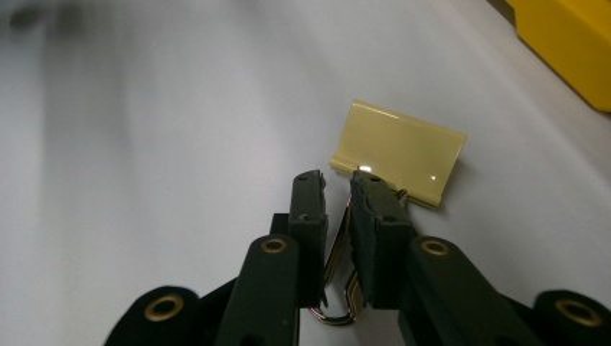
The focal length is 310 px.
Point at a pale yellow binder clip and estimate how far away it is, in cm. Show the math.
Location: (394, 146)
Edges: (343, 131), (449, 172)
Size in the image = sqrt((449 - 343)^2 + (172 - 131)^2) = 114 px
Real size: about 3.4 cm
Distance = focal length * real size / size in the image = 310 * 3.4 / 114 = 9.2 cm
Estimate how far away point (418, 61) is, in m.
0.149
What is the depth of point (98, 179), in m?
0.141
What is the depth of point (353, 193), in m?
0.094
